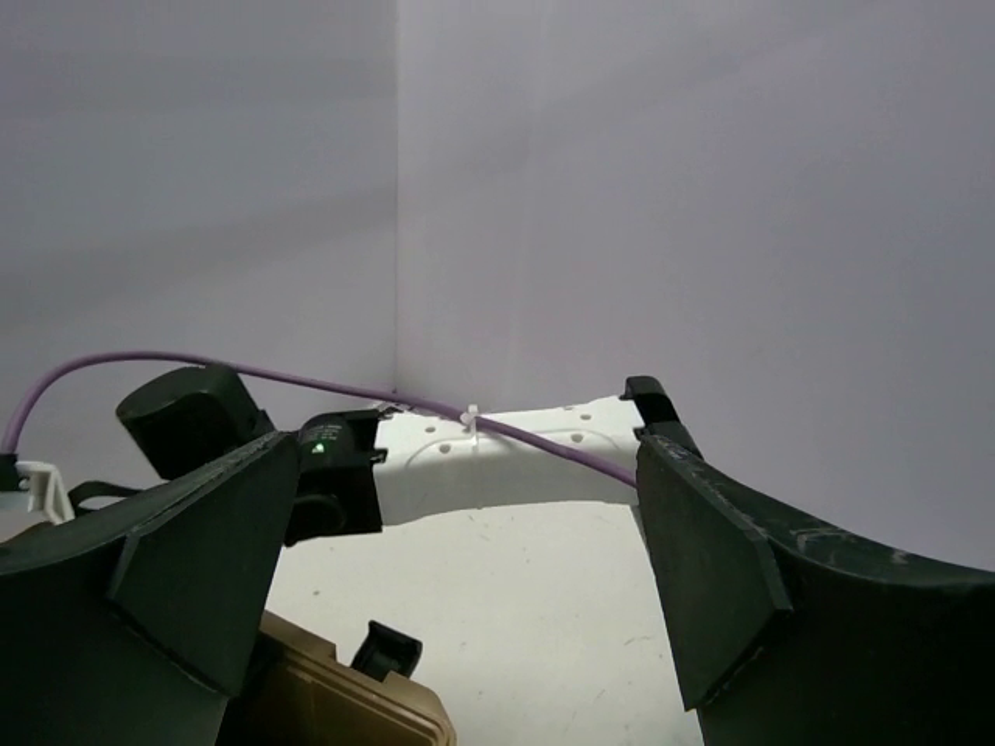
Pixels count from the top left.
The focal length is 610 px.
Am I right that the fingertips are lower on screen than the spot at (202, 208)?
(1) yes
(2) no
1
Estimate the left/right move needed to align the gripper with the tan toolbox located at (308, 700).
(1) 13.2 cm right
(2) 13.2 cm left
2
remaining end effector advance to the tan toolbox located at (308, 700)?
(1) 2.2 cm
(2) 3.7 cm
1
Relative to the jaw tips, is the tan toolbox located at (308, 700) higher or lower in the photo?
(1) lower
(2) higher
1
